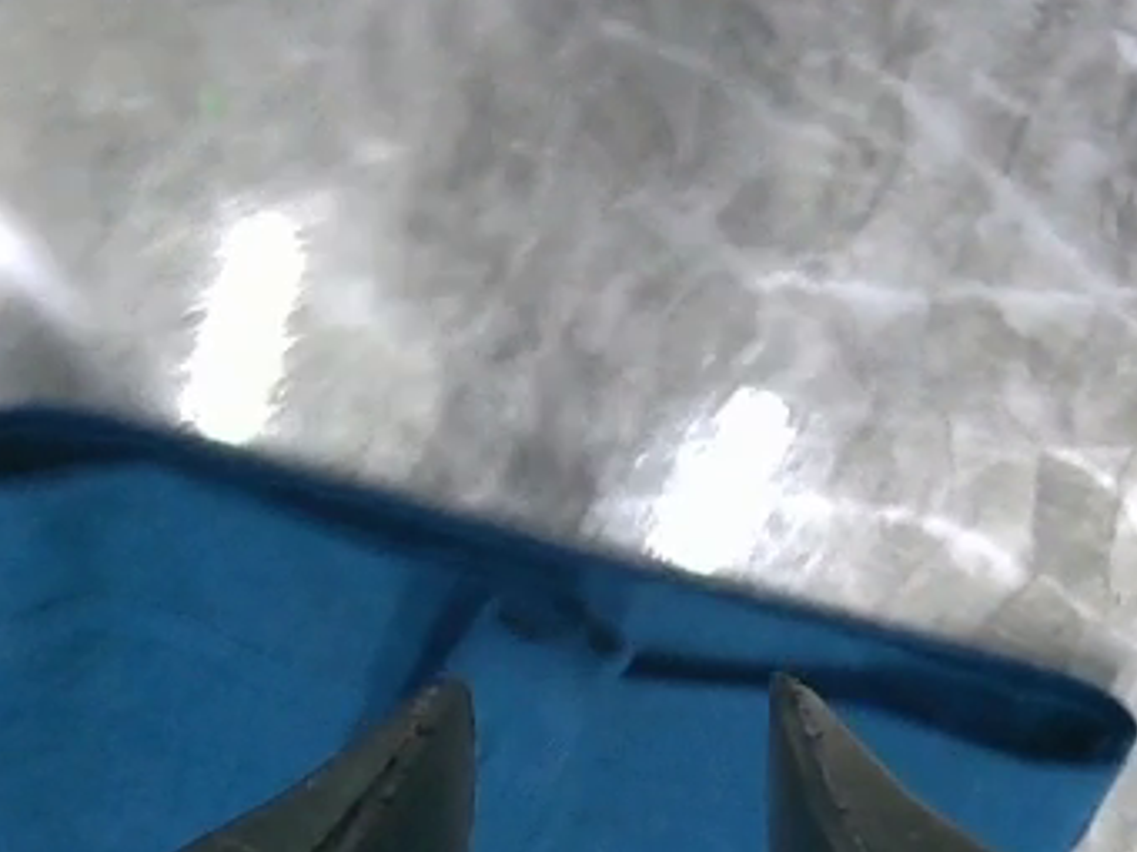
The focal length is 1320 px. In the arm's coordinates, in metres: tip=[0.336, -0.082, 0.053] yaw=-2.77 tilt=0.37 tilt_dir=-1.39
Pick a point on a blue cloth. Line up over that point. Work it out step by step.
Blue cloth: at (142, 623)
Spot straight below the gripper: (605, 532)
Offset right in the image ≈ -0.066 m
Offset up in the image ≈ -0.011 m
Image right, in the arm's axes = (cos(yaw), sin(yaw)) = (cos(-2.77), sin(-2.77)) = (-0.932, -0.363)
Image up, in the arm's axes = (-sin(yaw), cos(yaw)) = (0.363, -0.932)
Move = offset right * image right + offset up * image up = -0.066 * (-0.932, -0.363) + (-0.011) * (0.363, -0.932) = (0.058, 0.034) m
New position = tip + move = (0.336, -0.082) + (0.058, 0.034) = (0.394, -0.048) m
Length of the move = sqrt(0.058^2 + 0.034^2) = 0.067 m
Already lined up (within 0.02 m)? 0.067 >= 0.02, so no
